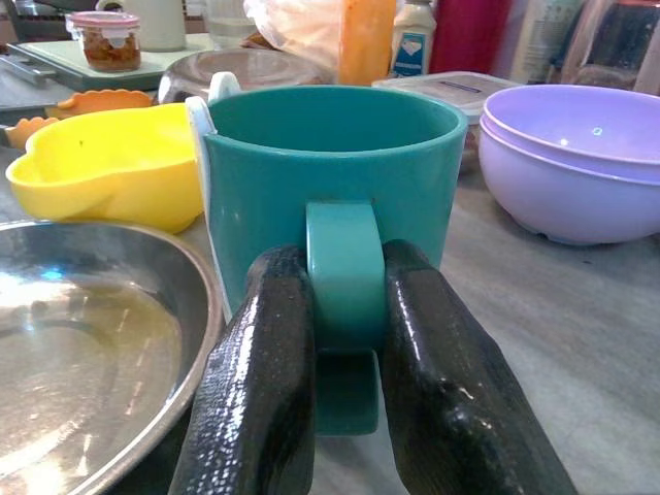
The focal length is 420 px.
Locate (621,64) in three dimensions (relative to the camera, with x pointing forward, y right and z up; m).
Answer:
(0.311, 0.215, 0.131)

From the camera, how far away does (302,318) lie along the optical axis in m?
0.06

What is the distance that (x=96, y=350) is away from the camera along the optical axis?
173mm

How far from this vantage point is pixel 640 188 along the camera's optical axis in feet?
0.65

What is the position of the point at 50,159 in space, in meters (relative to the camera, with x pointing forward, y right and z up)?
(0.236, -0.160, 0.046)

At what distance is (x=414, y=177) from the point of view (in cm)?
9.6

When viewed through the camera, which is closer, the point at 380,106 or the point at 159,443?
the point at 159,443

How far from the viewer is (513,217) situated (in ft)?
0.87

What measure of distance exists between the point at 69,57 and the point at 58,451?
1.793 feet

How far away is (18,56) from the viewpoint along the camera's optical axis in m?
0.56

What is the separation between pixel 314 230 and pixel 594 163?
179 millimetres

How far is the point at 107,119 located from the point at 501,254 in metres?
0.26

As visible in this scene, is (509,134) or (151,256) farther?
(509,134)

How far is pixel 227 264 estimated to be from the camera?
4.88 inches

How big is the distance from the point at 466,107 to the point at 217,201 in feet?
0.79

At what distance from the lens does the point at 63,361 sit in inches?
6.50

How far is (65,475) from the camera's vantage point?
131mm

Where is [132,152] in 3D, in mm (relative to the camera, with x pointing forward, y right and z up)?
(273, -130, 58)

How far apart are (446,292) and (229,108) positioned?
106mm

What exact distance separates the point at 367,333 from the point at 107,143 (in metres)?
0.25

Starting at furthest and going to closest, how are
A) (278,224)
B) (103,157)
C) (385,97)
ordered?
(103,157), (385,97), (278,224)

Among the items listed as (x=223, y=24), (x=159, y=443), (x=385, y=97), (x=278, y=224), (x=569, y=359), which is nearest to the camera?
(x=278, y=224)
